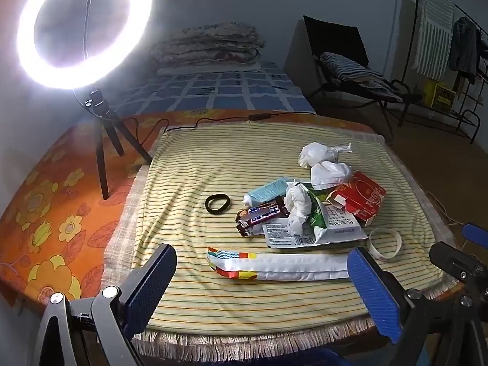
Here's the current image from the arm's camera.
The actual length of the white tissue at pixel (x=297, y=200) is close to 2.9 inches.
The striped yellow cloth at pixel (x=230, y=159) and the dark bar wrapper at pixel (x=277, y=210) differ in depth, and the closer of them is the dark bar wrapper.
